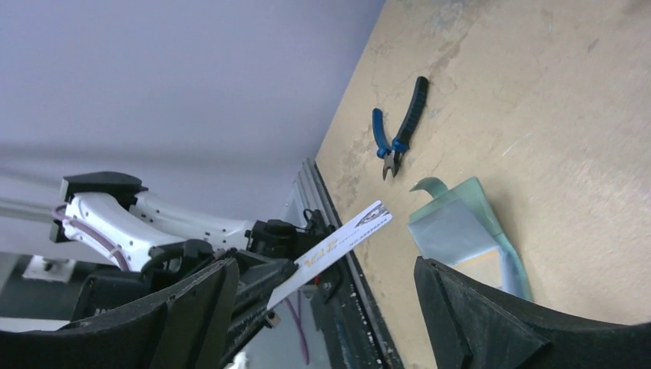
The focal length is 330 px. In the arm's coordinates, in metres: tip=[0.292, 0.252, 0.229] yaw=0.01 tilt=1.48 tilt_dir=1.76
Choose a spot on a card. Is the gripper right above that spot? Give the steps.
Card: pixel (338, 244)
Where the gripper would land: (602, 325)
Offset right in the picture ~ -0.035 m
Offset up in the picture ~ 0.034 m
Picture right, in the arm's axes = (cos(yaw), sin(yaw)) = (cos(0.01), sin(0.01)) = (1.000, 0.010)
Picture up, in the arm's axes = (-sin(yaw), cos(yaw)) = (-0.010, 1.000)
Move = offset right * picture right + offset up * picture up = -0.035 * (1.000, 0.010) + 0.034 * (-0.010, 1.000) = (-0.035, 0.034) m
New position = tip + move = (0.292, 0.252) + (-0.035, 0.034) = (0.257, 0.286) m
Distance to move = sqrt((-0.035)**2 + 0.034**2) = 0.049 m
Lined up (within 0.02 m)? 0.049 >= 0.02, so no
